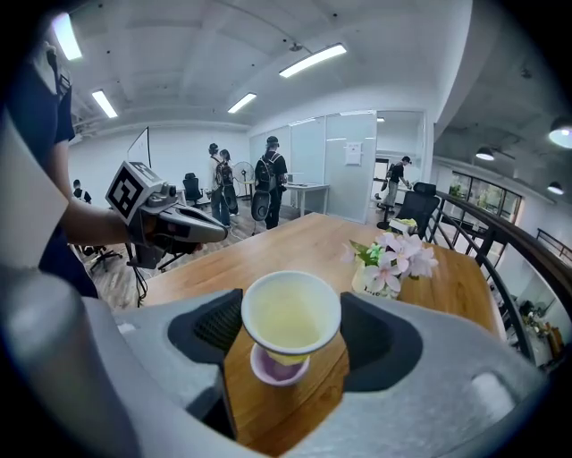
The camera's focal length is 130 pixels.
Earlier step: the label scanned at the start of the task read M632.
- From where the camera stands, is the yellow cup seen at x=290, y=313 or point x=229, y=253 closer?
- the yellow cup seen at x=290, y=313
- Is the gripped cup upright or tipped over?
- Upright
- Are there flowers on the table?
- Yes, pink ones
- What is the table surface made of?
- Wood, by the look of it
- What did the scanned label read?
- M632
